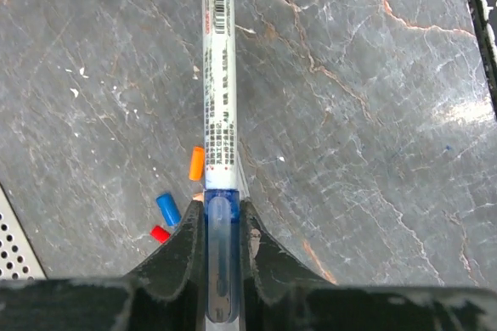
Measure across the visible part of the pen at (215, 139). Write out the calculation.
Real size ≈ 1.1 cm
Endpoints: (204, 140), (236, 139)
Size in pixels = √((236 − 204)² + (140 − 139)²) = 32 px
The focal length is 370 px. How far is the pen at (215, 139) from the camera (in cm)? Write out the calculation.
Depth = focal length × real size / size in pixels = 370 × 1.1 / 32 = 12.7 cm
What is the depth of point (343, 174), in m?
0.308
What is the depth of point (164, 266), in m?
0.083
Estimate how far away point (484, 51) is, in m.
0.250
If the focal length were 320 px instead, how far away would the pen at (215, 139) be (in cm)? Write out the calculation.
Depth = focal length × real size / size in pixels = 320 × 1.1 / 32 = 11.0 cm
